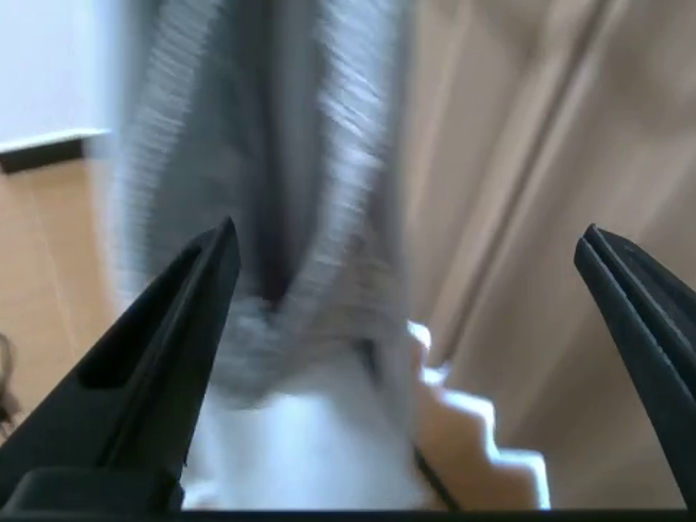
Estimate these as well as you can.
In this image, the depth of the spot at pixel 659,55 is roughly 523 mm.
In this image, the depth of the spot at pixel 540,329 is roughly 876 mm.
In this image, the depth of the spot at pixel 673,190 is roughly 593 mm.
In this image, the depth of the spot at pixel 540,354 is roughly 903 mm.
